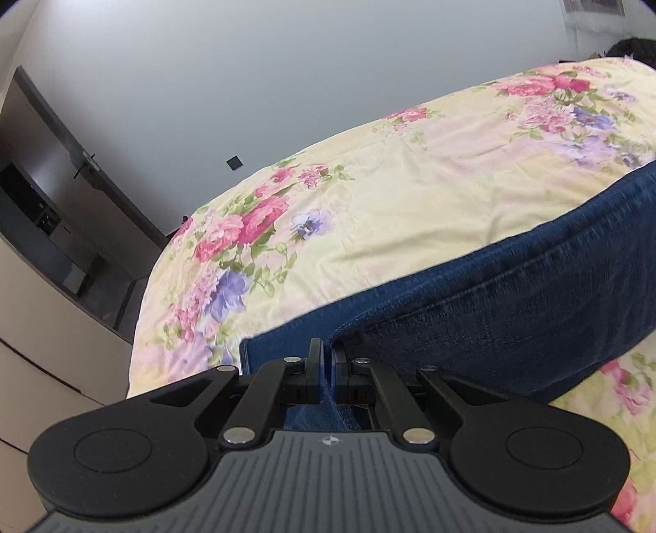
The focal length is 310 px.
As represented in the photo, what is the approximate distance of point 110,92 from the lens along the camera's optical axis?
4.382 ft

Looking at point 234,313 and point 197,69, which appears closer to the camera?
point 234,313

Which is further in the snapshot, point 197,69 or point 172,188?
point 172,188

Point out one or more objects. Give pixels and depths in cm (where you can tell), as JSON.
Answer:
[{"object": "handle", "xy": [88, 164], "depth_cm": 137.3}, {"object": "cream floral sheet", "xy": [390, 197], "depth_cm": 50.6}, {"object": "pale cabinet", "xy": [53, 328]}]

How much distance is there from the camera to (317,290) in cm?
44.5

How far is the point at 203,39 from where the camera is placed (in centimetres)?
121.8

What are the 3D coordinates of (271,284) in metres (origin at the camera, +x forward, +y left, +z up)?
(0.496, 0.094, -0.018)

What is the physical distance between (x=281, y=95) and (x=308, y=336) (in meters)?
1.602

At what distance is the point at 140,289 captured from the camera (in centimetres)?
228.3

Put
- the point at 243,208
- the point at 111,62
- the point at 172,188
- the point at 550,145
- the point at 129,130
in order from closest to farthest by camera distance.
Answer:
the point at 550,145 → the point at 243,208 → the point at 111,62 → the point at 129,130 → the point at 172,188

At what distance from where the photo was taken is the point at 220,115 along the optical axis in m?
1.600

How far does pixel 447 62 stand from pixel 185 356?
6.074 ft

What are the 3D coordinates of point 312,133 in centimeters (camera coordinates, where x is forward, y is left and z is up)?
(173.0, 10.1, 85.5)

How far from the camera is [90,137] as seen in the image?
154.0 centimetres

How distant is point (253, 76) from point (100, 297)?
9.343 ft

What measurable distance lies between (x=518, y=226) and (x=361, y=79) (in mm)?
1496

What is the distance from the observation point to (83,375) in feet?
3.718

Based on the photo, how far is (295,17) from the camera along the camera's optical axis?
1180 millimetres
